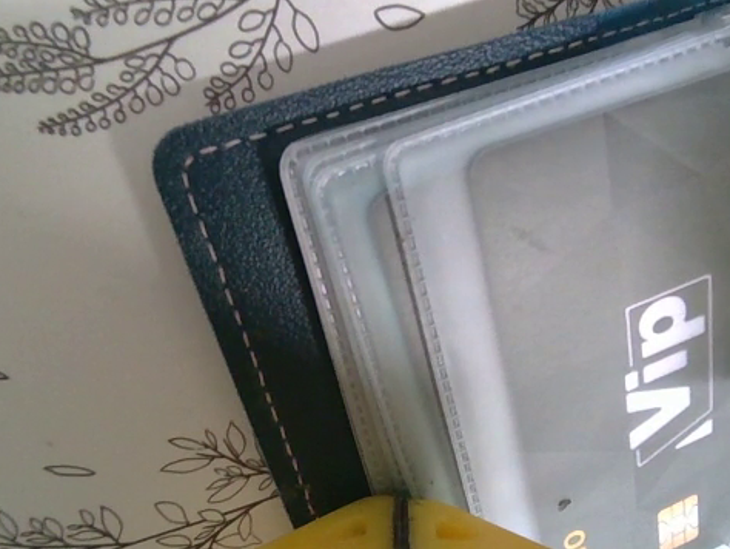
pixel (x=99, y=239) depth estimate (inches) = 2.9
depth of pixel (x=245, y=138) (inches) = 2.9
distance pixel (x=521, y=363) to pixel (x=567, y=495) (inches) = 1.0
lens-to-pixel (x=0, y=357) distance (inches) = 2.9
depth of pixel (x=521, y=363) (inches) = 3.3
